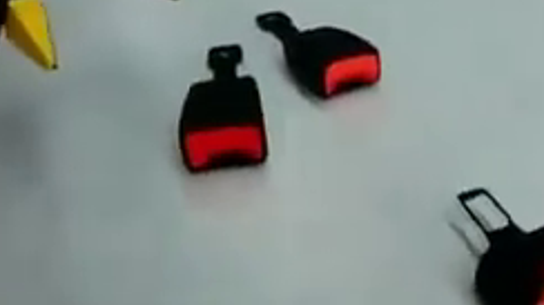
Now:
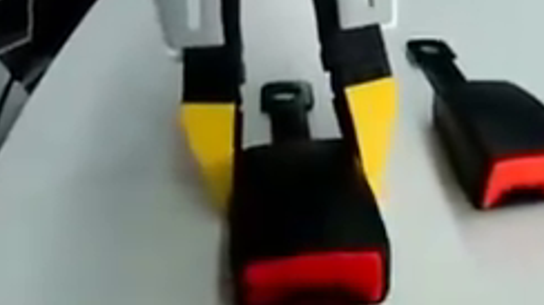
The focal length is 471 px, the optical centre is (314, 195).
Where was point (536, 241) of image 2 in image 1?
[363, 108]
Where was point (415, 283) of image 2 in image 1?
[297, 141]
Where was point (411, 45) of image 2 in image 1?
[259, 18]
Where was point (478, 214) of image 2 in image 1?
[324, 101]
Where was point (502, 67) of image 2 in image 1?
[324, 19]
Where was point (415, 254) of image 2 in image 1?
[293, 128]
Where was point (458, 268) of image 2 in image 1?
[319, 129]
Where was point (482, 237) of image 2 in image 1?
[329, 112]
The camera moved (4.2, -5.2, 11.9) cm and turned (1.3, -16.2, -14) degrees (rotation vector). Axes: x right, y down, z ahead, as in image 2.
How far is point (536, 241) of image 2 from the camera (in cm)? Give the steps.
In image 1: (363, 108)
Lens distortion: too large to triangulate
Depth by eye ~ 17.7 cm
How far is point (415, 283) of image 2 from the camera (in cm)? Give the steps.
In image 1: (297, 141)
Lens distortion: small
With the camera's turn undone = (297, 141) rotated by (-1.3, 16.2, 14) degrees = (444, 164)
Parallax in y = 164 - 283 = -119 px
Pixels from centre = 164 - 195 = -31 px
Depth = (focal length * move down - pixels from centre * move ahead) / parallax = (471 * (-5.2) - (-31) * 11.9) / (-119) = (-2449.2 - (-368.9)) / (-119) = -2080.3 / (-119) = 17.5 cm
